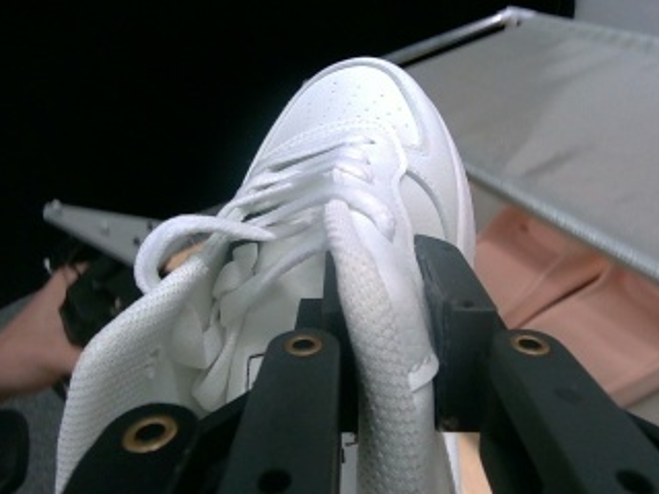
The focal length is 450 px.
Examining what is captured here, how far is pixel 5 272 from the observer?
939 millimetres

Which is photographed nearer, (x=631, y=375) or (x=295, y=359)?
(x=295, y=359)

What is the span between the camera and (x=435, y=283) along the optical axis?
85 millimetres

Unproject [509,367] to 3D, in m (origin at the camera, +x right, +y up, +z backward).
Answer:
(0.027, -0.018, -0.066)

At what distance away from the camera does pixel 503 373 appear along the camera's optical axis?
66 mm

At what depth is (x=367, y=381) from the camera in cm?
7.5

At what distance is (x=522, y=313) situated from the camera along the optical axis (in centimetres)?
37.4

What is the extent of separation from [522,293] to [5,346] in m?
0.400

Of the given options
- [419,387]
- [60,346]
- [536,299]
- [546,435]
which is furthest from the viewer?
[536,299]

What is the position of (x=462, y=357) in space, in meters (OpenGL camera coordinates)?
(0.023, -0.019, -0.076)

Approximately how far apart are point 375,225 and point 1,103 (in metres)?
0.928

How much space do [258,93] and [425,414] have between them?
3.527 ft

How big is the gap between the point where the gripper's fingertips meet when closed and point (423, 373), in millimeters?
39

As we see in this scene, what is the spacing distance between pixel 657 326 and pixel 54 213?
1.448 feet

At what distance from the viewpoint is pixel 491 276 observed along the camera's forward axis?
40.0 centimetres

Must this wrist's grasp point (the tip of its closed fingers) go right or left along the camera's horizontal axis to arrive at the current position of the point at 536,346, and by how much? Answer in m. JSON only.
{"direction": "right", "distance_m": 0.019}

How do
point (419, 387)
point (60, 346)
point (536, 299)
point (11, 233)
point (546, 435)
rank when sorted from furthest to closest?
point (11, 233) → point (536, 299) → point (60, 346) → point (419, 387) → point (546, 435)

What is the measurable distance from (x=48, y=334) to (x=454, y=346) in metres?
0.321

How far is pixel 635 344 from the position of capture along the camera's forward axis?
1.090 ft

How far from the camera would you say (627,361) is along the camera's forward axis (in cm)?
32.5

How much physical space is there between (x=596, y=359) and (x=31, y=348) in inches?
16.04

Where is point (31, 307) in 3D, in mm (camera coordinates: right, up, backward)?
(-209, -43, -324)

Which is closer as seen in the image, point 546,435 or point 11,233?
point 546,435

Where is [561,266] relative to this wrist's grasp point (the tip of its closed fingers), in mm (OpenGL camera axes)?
(192, -11, -276)

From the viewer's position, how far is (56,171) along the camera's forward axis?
897mm

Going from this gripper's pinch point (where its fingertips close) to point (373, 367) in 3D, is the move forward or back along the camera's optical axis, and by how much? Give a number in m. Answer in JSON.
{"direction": "back", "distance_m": 0.037}
